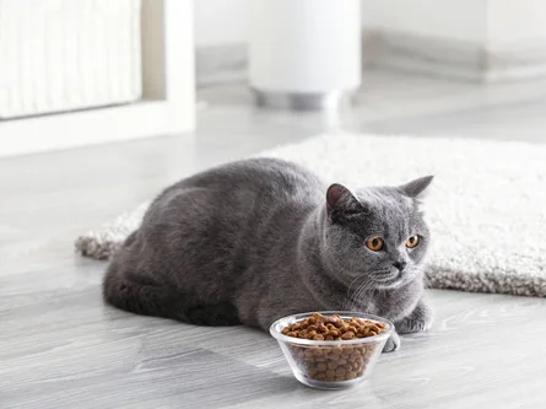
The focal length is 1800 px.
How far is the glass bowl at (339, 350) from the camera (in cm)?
178.7
